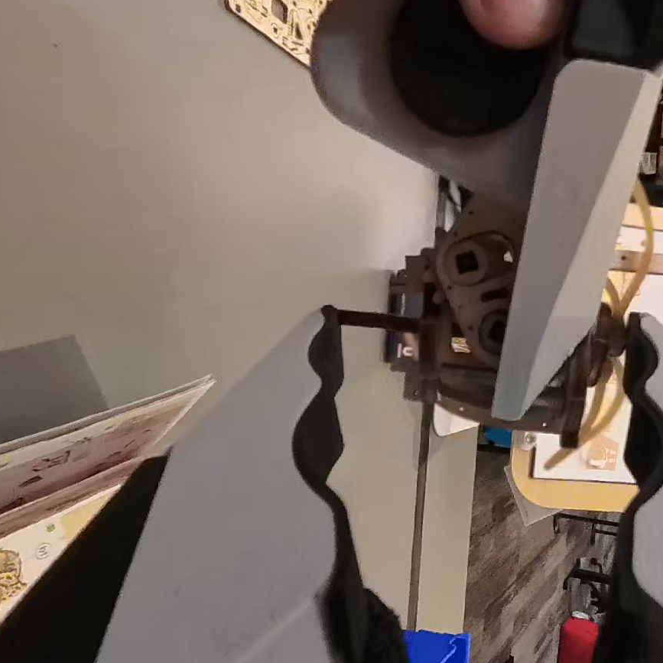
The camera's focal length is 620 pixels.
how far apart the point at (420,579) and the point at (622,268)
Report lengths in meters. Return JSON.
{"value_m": 0.430}
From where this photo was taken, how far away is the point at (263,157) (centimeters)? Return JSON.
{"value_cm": 46.8}
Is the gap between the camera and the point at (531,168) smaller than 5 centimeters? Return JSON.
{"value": false}
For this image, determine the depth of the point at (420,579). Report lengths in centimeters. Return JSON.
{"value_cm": 71.4}
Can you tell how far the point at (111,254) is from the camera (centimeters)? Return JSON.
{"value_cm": 37.8}
